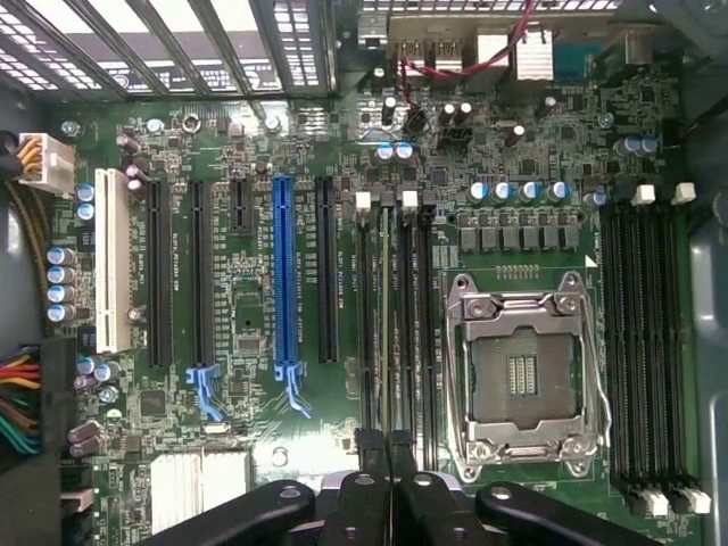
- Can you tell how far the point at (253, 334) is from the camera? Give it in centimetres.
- approx. 22 centimetres
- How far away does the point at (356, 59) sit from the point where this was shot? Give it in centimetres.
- approx. 22 centimetres
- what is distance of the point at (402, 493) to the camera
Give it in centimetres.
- approx. 10 centimetres
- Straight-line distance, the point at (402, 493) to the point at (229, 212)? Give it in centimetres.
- approx. 16 centimetres
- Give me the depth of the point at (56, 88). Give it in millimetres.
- approx. 207 millimetres
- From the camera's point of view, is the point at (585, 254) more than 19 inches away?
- no
